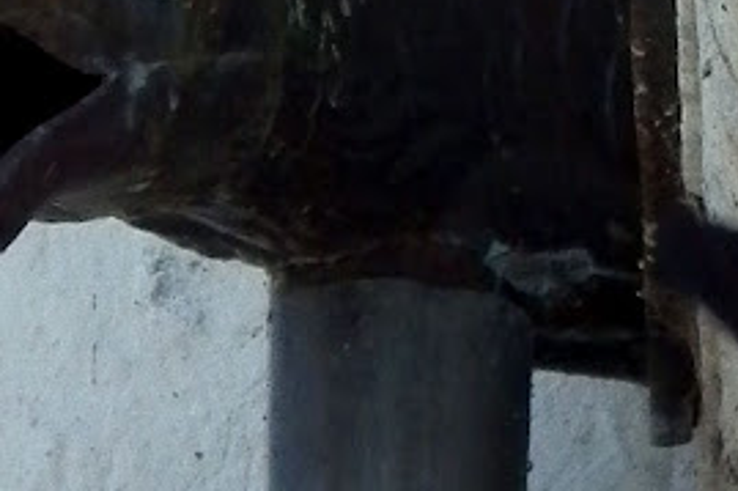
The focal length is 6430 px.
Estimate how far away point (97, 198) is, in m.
2.523
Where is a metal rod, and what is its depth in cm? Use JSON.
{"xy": [396, 388], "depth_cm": 265.5}
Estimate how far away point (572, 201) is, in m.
2.719
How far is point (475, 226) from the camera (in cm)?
269.1
